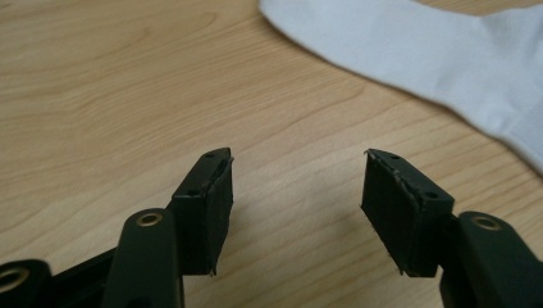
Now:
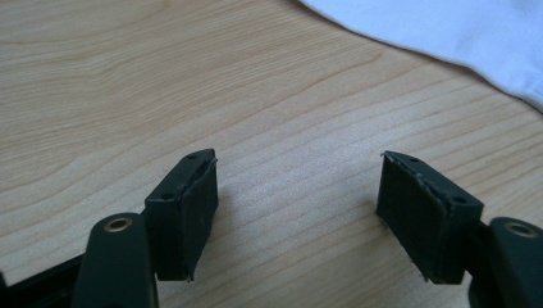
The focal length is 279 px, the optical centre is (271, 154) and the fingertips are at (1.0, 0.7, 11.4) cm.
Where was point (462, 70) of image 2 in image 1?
[441, 108]
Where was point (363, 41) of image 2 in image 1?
[345, 75]
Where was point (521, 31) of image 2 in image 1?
[499, 69]
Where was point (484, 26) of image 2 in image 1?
[463, 62]
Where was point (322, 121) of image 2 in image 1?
[303, 162]
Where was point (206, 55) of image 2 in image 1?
[186, 90]
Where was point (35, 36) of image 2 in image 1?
[8, 67]
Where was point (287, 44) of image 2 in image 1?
[269, 78]
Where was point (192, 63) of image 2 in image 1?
[171, 99]
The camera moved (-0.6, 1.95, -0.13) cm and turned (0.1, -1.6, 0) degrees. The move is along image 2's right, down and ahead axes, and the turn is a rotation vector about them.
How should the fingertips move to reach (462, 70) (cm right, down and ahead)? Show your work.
In image 1: (441, 108)
Lens distortion: small
Without the rotation = (441, 108) rotated by (-0.1, 1.6, 0) degrees = (452, 108)
Parallax in y = 108 − 70 = 38 px
Pixels from centre = 108 − 154 = -46 px
Depth = (focal length × move down − pixels from centre × move ahead) / parallax = (279 × 1.95 − (-46) × (-0.13)) / 38 = (544.05 − 5.98) / 38 = 538.07 / 38 = 14.2 cm
Right of the camera = (x − centre x) × depth / focal length = (462 − 271) × 14.2 / 279 = 9.7 cm
Down from the camera = (y − centre y) × depth / focal length = (70 − 154) × 14.2 / 279 = -4.3 cm
From the fingertips = (right, down, depth) − fingertips = (9.7, -4.3, 14.2) − (1.0, 0.7, 11.4) = (8.7, -5.0, 2.8) cm
Between the fingers? no
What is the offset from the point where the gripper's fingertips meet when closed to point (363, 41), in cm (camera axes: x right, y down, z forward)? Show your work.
In image 1: (345, 75)
Lens distortion: small
Without the rotation = (345, 75) rotated by (-0.1, 1.6, 0) degrees = (353, 75)
Parallax in y = 75 − 41 = 34 px
Pixels from centre = 75 − 154 = -79 px
Depth = (focal length × move down − pixels from centre × move ahead) / parallax = (279 × 1.95 − (-79) × (-0.13)) / 34 = (544.05 − 10.27) / 34 = 533.78 / 34 = 15.7 cm
Right of the camera = (x − centre x) × depth / focal length = (363 − 271) × 15.7 / 279 = 5.2 cm
Down from the camera = (y − centre y) × depth / focal length = (41 − 154) × 15.7 / 279 = -6.4 cm
From the fingertips = (right, down, depth) − fingertips = (5.2, -6.4, 15.7) − (1.0, 0.7, 11.4) = (4.2, -7.1, 4.3) cm
Between the fingers? no
